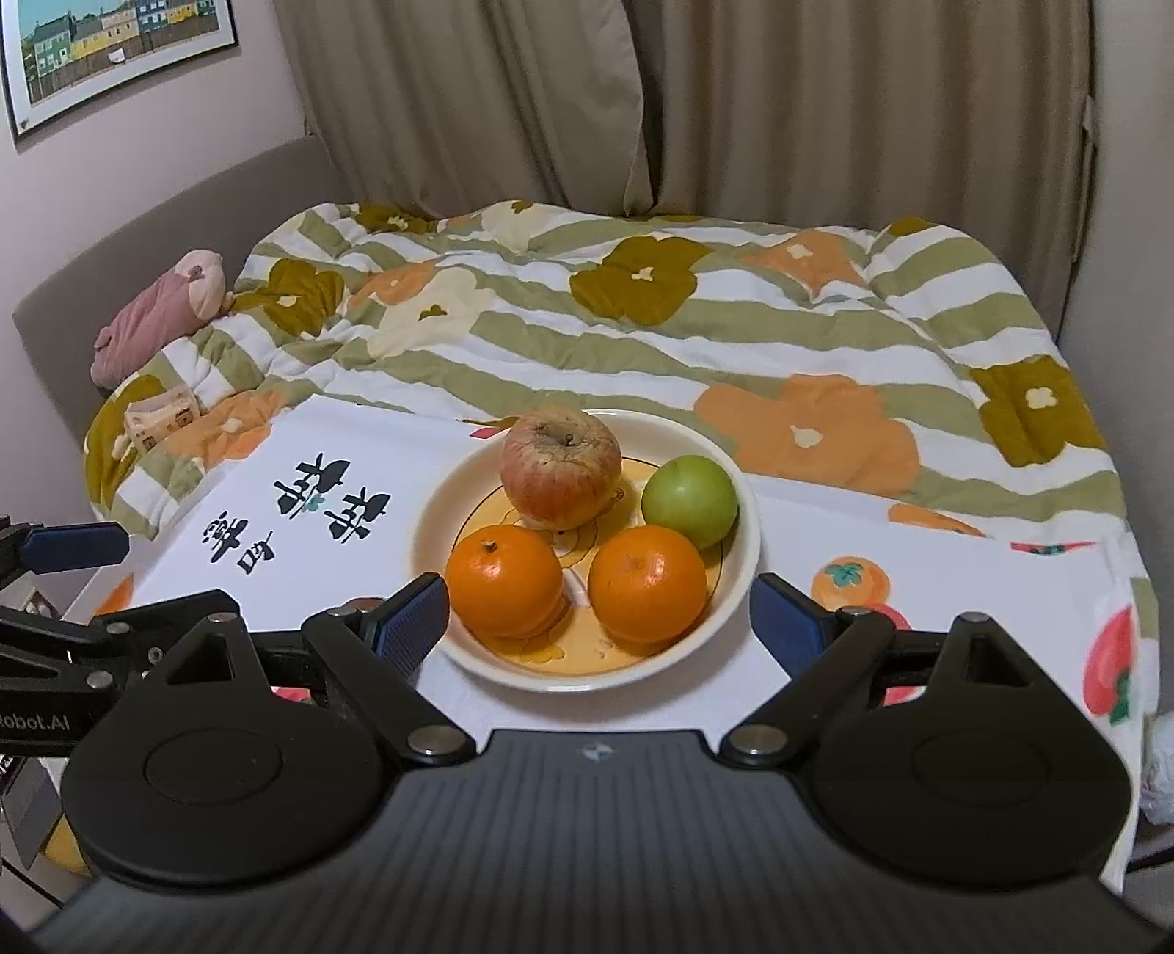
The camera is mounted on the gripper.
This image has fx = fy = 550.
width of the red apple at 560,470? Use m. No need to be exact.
0.07

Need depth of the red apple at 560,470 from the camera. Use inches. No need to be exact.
12

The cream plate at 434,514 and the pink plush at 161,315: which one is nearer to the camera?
cream plate

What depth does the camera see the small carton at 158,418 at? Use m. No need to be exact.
0.78

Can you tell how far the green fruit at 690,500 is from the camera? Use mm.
284

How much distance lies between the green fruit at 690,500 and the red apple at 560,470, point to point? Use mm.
71

